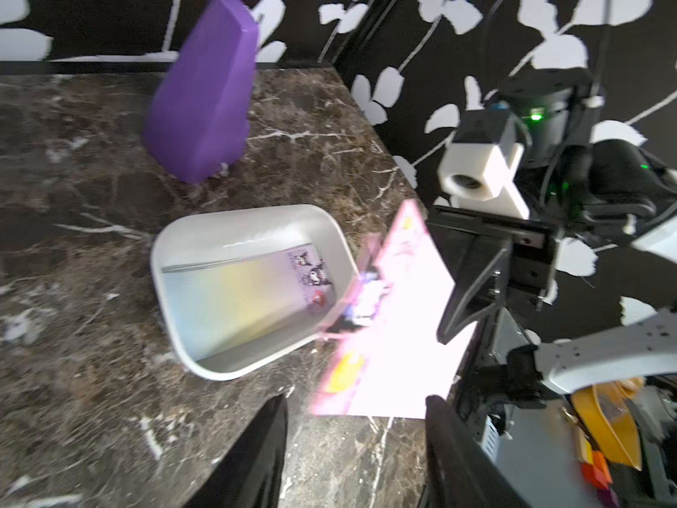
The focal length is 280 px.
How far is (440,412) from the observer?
8.2 cm

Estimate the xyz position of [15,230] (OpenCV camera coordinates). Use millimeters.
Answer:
(-304, -21, 278)

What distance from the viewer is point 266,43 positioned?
1.859 feet

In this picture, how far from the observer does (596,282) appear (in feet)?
2.15

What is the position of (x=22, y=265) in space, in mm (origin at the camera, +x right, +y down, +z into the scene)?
(-290, 9, 273)

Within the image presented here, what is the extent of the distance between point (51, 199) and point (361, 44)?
0.73 metres

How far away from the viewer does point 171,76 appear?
0.31 meters

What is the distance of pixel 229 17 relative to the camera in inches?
10.46

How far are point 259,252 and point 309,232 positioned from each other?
8.2 centimetres

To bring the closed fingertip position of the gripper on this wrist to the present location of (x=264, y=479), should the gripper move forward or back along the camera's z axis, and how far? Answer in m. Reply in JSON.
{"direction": "back", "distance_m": 0.019}

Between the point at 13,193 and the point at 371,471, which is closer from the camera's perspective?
the point at 13,193

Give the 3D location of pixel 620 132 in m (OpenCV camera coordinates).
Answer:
(0.553, -0.224, 0.530)

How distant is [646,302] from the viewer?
2.020ft

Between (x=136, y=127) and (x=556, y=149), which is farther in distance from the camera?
(x=136, y=127)

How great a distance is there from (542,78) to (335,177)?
0.41 m

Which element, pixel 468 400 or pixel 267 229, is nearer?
pixel 267 229

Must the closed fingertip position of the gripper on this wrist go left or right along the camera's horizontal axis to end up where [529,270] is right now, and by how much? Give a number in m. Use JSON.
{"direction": "right", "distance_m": 0.142}

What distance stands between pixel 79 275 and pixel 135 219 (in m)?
0.08

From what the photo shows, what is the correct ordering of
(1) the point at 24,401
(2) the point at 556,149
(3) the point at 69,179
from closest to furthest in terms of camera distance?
(2) the point at 556,149
(1) the point at 24,401
(3) the point at 69,179

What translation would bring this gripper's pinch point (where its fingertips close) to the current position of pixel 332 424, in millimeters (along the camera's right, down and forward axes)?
(-11, 166, 291)

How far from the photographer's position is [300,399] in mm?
376

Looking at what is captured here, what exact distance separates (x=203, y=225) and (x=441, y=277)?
0.845 ft

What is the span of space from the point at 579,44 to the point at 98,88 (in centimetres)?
79.8

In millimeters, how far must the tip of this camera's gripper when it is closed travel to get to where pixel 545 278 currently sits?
190

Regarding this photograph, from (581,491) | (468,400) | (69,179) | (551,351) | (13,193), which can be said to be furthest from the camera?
(581,491)

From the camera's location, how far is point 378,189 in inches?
25.67

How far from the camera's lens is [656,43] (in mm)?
459
